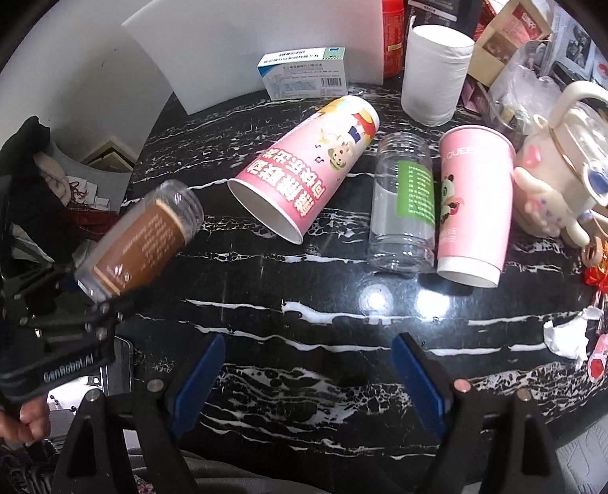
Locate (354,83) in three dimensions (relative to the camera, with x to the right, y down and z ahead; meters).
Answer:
(0.078, -0.260, 0.317)

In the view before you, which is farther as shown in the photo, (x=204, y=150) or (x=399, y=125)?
(x=204, y=150)

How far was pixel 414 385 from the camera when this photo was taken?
0.082 meters

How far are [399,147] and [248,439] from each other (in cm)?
34.0

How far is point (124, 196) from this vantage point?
36.2 centimetres

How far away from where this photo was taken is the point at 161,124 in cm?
40.4

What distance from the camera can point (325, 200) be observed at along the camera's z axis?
22.1 cm

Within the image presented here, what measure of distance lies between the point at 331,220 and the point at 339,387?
0.171m

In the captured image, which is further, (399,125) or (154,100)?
(154,100)

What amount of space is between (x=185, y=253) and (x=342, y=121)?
0.239m

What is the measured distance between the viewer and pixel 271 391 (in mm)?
215

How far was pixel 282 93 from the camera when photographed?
1.056 feet

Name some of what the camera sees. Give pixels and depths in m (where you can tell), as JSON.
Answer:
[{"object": "green label", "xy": [405, 203], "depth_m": 0.183}, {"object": "pink paper cup", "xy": [305, 168], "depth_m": 0.198}, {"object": "medicine box", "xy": [304, 72], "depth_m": 0.277}, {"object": "white paper roll", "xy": [434, 72]}, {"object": "pink panda cup", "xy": [474, 207], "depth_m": 0.162}, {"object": "cream teapot", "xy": [567, 160]}]

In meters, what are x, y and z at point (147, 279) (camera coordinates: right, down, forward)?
(-0.119, 0.022, 0.157)

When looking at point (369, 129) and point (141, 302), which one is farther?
point (369, 129)

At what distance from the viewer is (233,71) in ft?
1.012

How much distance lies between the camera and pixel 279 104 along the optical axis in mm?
333

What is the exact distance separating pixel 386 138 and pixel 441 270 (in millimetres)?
138
